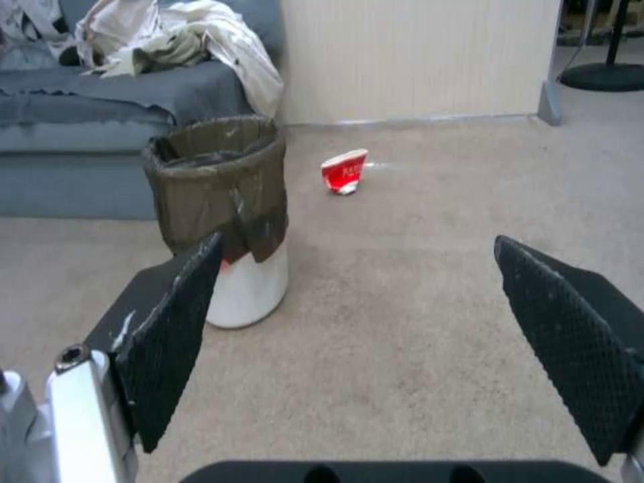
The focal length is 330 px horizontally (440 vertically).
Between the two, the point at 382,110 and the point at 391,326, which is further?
the point at 382,110

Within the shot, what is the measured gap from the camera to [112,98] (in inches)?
33.44

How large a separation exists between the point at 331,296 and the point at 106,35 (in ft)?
3.94

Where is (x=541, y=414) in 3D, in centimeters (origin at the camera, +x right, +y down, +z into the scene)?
(30.0, 17.2, 44.8)

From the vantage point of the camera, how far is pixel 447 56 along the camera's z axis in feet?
4.53

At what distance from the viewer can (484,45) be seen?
134.7cm

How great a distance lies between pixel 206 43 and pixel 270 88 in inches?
9.62

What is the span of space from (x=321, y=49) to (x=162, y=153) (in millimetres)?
1022

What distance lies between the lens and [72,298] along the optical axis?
2.462 feet

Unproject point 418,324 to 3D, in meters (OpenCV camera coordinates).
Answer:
(0.172, 0.105, 0.590)

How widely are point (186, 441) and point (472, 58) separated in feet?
4.78

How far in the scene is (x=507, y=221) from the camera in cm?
81.5

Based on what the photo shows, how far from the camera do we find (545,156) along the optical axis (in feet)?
3.56

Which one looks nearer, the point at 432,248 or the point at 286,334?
the point at 286,334

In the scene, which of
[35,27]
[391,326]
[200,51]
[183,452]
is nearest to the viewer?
[183,452]

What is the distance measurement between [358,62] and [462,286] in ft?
3.41

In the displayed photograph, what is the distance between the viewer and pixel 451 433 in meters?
0.44

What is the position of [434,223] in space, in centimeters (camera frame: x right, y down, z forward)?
(28.7, -4.3, 84.2)

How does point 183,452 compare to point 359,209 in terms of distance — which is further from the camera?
point 359,209

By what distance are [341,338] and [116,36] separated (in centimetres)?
126.7

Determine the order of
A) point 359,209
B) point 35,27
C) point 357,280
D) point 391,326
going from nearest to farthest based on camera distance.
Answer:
point 391,326
point 357,280
point 359,209
point 35,27

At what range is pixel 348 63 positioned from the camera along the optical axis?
1.45 meters

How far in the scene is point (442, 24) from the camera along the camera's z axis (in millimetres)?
1342
